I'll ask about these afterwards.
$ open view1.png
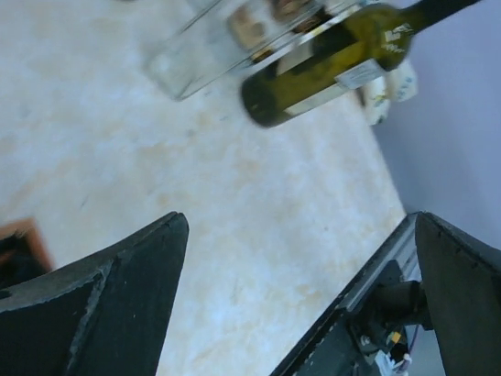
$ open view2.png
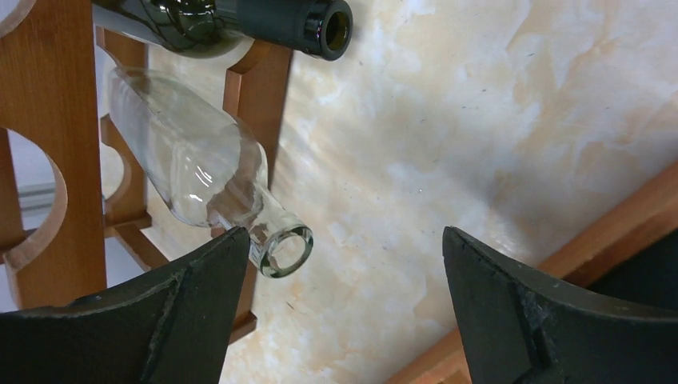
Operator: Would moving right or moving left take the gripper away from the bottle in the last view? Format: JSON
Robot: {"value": "right"}
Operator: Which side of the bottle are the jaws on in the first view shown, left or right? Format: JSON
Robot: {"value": "left"}
